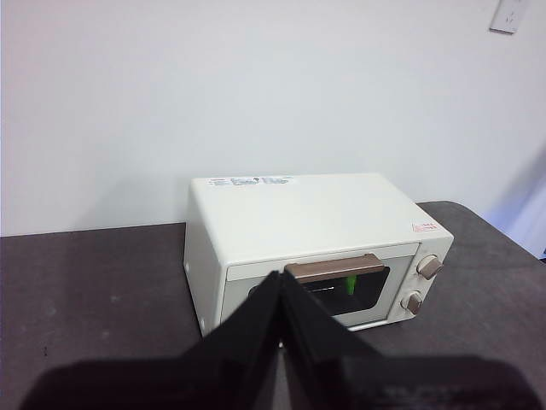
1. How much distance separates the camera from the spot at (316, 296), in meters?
Estimated at 0.582m.
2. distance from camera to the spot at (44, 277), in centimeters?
The camera is 64.9cm from the spot at (44, 277).
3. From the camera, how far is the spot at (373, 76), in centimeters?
I'd estimate 83.7cm.
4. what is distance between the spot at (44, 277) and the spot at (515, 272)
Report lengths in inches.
Approximately 38.2in.
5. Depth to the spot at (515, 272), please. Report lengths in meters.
Estimated at 0.900m.
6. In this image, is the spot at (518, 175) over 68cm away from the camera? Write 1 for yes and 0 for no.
1
